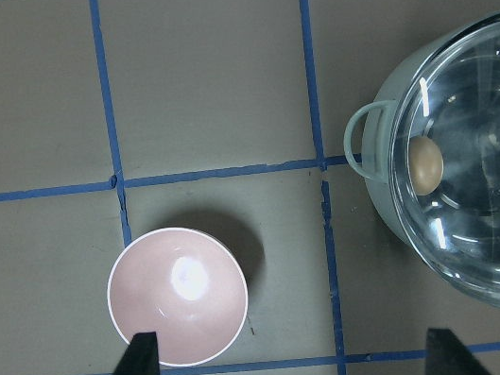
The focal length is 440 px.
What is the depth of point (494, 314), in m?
0.511
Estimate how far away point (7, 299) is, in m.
0.546
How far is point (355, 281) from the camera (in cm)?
51.7
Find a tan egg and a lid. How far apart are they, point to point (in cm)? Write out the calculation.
Tan egg: pixel (425, 159), depth: about 42.2 cm
Lid: pixel (472, 159), depth: about 46.3 cm
Difference in the image plane: about 6.5 cm
Depth difference = 46.3 - 42.2 = 4.1 cm
Distance = sqrt(difference in the image plane^2 + depth difference^2) = sqrt(6.5^2 + 4.1^2) = 7.7 cm
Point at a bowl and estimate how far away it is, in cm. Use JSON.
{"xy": [175, 284], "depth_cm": 52.2}
